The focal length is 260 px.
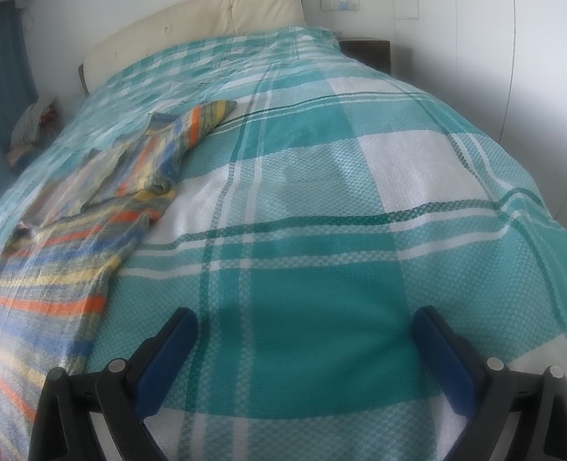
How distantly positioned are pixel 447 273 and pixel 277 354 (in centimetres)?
8.2

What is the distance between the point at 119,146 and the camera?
1.025 ft

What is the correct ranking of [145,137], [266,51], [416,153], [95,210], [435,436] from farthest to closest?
[266,51] → [145,137] → [95,210] → [416,153] → [435,436]

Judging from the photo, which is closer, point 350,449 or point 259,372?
point 350,449

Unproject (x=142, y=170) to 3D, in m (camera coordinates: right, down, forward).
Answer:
(-0.143, -0.060, 0.227)

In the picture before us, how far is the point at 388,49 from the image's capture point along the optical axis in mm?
1086

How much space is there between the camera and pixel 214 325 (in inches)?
4.17

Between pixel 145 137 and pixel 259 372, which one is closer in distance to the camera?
pixel 259 372

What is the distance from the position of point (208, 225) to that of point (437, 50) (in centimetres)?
145.3

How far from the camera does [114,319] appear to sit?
11.5 centimetres

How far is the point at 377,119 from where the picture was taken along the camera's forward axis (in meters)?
0.183

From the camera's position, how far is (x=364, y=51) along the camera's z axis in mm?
1101

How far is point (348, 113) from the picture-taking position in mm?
199

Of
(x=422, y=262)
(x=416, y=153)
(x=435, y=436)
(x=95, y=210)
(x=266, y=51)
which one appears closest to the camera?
(x=435, y=436)

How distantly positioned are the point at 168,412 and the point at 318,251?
10.3 cm

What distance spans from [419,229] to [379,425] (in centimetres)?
9.1

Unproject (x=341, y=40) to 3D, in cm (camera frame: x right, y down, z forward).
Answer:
(29.2, -103.8, 109.4)

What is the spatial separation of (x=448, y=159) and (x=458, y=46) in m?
1.176

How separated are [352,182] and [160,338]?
128 millimetres

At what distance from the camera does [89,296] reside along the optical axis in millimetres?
121

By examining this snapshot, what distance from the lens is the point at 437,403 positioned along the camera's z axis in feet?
0.222

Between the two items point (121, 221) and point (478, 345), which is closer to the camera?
point (478, 345)

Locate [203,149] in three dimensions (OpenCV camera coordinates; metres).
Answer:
(-0.075, -0.075, 0.225)
